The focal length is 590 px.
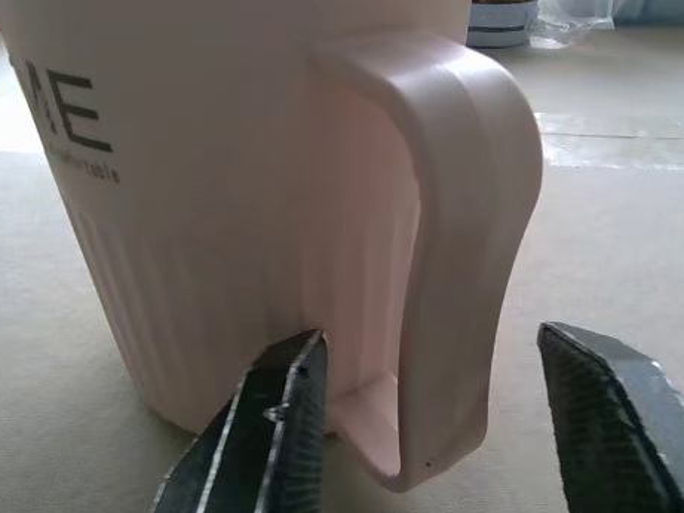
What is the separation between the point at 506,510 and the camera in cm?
11.2

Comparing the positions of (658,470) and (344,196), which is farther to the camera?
(344,196)

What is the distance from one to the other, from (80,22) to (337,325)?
0.059 m

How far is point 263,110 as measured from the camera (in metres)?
0.084

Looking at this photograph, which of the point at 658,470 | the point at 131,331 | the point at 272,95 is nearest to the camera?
the point at 658,470

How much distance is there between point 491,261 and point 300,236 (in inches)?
1.31

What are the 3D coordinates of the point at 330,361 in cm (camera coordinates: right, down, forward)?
(-0.2, 1.9, 10.5)

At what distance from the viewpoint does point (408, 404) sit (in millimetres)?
89

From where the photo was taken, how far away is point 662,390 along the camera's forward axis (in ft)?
0.219

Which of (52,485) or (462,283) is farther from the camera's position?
(52,485)

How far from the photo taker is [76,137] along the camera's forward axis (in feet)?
0.306

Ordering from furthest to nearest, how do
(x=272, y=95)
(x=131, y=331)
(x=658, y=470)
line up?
1. (x=131, y=331)
2. (x=272, y=95)
3. (x=658, y=470)

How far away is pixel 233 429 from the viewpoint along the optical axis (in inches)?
2.65

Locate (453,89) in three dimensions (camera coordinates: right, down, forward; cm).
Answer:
(1.4, -2.1, 7.3)

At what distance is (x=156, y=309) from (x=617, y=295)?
134mm

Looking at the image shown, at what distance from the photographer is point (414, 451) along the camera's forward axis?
0.299 feet

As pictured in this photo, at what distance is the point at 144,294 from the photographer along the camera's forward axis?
10.9cm

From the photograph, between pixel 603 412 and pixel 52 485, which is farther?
pixel 52 485

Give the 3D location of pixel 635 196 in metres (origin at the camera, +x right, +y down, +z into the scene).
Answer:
(0.117, -0.024, 0.227)

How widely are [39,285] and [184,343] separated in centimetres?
9.2

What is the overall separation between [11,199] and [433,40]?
0.647ft

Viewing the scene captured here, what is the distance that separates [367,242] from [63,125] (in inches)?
2.04

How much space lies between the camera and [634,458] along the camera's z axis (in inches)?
2.43
